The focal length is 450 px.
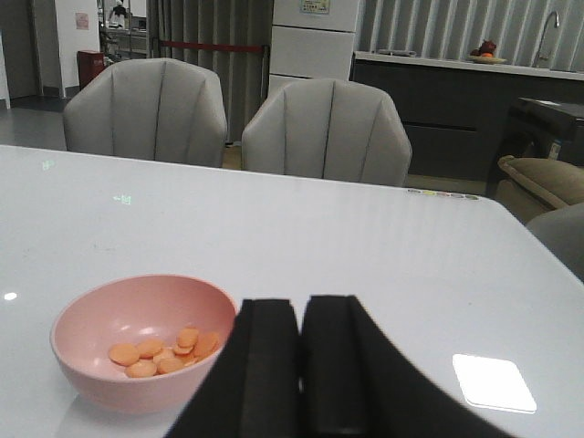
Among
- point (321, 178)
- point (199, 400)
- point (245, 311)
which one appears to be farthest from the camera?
point (321, 178)

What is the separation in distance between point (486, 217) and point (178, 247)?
1.736 ft

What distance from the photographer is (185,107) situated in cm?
134.8

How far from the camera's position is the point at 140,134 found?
4.535ft

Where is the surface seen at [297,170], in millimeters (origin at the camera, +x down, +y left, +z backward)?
(-114, -23, -1333)

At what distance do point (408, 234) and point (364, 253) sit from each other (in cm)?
10.7

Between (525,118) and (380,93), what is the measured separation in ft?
3.121

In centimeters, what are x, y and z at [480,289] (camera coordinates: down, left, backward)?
(9.9, -23.3, -55.0)

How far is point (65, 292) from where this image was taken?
470 millimetres

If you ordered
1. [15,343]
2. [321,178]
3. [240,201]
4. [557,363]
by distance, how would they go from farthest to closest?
1. [321,178]
2. [240,201]
3. [557,363]
4. [15,343]

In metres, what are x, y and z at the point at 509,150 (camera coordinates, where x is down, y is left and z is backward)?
(-0.251, -0.947, -1.947)

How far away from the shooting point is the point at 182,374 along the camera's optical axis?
0.300 metres

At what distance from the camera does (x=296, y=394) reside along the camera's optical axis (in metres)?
0.081

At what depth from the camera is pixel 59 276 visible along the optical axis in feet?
1.624

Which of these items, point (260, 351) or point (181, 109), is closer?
point (260, 351)

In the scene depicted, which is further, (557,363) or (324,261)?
(324,261)

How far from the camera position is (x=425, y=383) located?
0.255 ft

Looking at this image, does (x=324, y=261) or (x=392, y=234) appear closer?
(x=324, y=261)

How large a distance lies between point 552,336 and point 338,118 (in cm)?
94.2

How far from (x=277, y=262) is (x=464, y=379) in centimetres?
25.4

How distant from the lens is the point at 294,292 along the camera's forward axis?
1.663 ft

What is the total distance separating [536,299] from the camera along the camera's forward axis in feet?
1.775

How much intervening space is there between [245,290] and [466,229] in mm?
409
